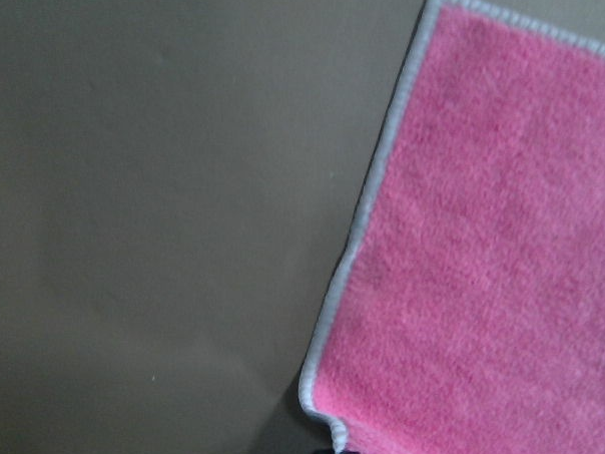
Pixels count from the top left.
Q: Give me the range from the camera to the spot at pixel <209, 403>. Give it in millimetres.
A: About 192 mm from the camera.
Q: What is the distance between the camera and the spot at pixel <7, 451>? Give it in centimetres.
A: 19.1 cm.
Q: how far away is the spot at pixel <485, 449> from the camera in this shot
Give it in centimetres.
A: 19.4 cm or so.
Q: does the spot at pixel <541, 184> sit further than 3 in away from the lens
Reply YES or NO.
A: YES.
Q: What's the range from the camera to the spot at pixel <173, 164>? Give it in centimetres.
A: That's 18.7 cm.
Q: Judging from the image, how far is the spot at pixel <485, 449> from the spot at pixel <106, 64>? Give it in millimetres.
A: Close to 220 mm.
